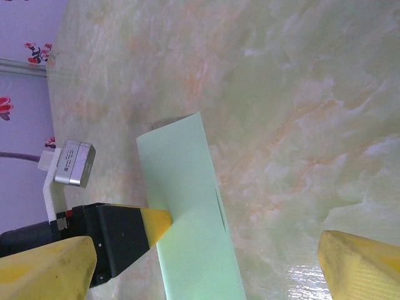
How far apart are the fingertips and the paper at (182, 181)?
about 0.164 m
